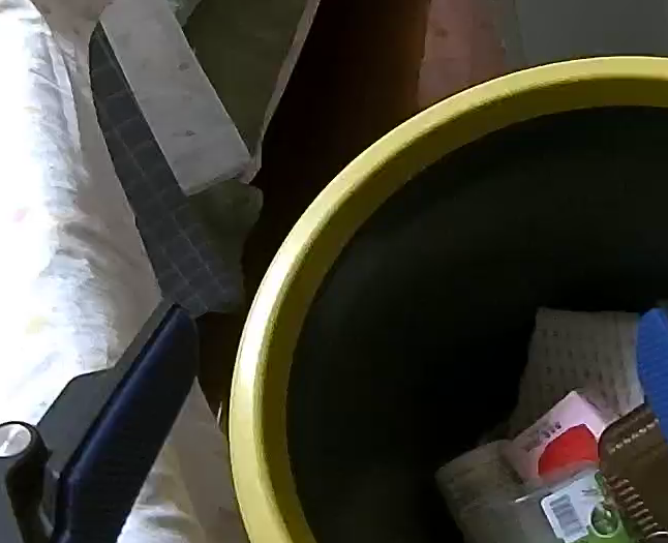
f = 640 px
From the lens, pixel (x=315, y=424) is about 219 mm away.
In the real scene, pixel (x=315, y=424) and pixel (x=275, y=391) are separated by 25 mm, point to point.
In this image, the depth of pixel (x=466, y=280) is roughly 275 mm.
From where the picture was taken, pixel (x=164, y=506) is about 150 mm away.
